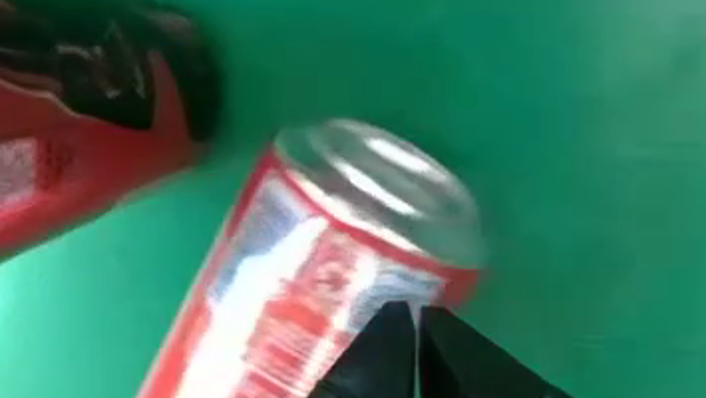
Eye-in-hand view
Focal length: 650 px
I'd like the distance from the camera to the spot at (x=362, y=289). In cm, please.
13.8 cm from the camera.
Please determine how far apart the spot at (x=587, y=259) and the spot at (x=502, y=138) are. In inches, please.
1.7 in or so.
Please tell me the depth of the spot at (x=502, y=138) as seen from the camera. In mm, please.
I'd estimate 186 mm.
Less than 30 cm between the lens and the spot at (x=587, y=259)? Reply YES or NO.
YES
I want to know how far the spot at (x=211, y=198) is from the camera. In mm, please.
It's roughly 212 mm from the lens.
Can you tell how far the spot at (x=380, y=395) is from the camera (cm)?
The spot at (x=380, y=395) sits about 7.0 cm away.
